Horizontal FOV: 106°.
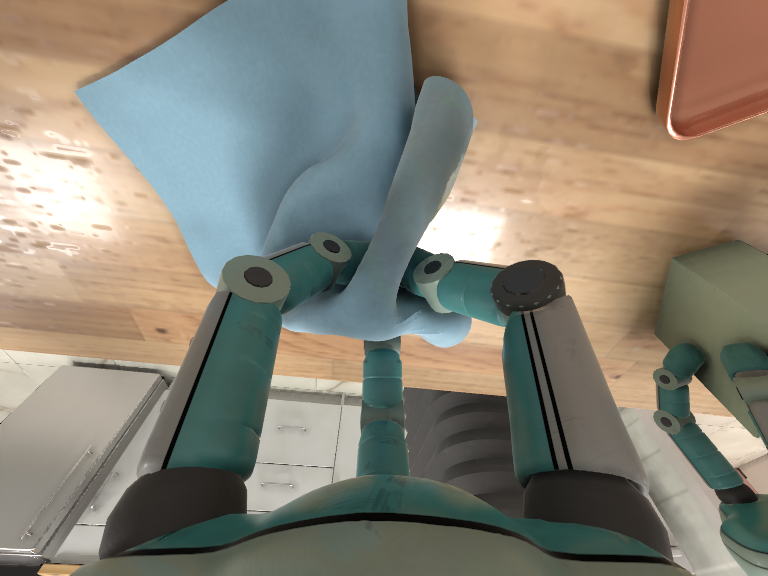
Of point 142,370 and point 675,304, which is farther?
point 142,370

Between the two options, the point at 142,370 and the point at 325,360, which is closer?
the point at 325,360

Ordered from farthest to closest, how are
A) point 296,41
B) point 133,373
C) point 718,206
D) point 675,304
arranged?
point 133,373 → point 675,304 → point 718,206 → point 296,41

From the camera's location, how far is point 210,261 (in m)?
0.20

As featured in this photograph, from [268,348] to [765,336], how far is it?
0.25m

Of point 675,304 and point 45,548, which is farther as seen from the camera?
point 45,548

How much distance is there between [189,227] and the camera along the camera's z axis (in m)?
0.19

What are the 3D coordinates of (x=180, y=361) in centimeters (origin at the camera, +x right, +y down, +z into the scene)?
(-19.9, 7.2, 28.6)

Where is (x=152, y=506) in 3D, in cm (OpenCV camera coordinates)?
(-3.2, 3.1, 4.1)

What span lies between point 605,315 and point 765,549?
148mm

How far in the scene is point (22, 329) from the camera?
0.26 meters

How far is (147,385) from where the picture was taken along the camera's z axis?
1.69 metres

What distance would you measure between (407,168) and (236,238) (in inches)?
5.66

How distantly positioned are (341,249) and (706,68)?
19.6 centimetres

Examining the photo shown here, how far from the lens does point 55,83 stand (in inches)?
5.82

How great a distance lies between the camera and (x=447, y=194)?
0.464ft

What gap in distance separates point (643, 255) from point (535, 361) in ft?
0.71

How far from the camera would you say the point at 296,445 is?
5.332 ft

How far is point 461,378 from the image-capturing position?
0.30 metres

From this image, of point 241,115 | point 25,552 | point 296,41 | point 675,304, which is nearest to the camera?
point 296,41

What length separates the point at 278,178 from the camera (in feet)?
0.56

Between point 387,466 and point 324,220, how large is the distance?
0.11 m

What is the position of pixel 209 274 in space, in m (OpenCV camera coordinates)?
(-0.122, -0.009, 0.204)
